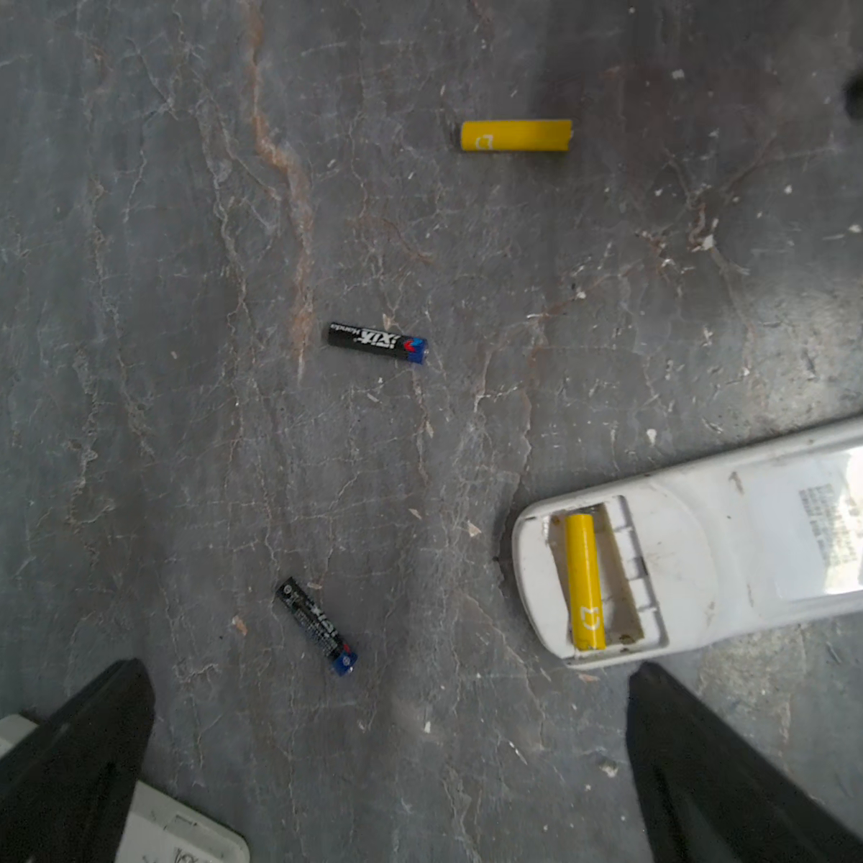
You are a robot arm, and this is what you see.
[request] Reading the photo as a north-up map, which of the blue-ended battery near (295, 597) or the yellow battery near (544, 136) would you reach first when walking in from its northern edge?
[reply] The yellow battery
[request] In the picture, if the yellow battery near (544, 136) slid a little to the right, would the sideways gap between the yellow battery near (544, 136) and the blue-ended battery near (295, 597) widen?
[reply] Yes
[request] If a laser pointer's dot moved from the yellow battery near (544, 136) to the blue-ended battery near (295, 597) on a screen displaying this picture, would it travel right or left?
[reply] Left
[request] Moving your eyes downward from the top of the picture, which do you hit first: the yellow battery near (544, 136) or the blue-ended battery near (295, 597)?
[reply] The yellow battery
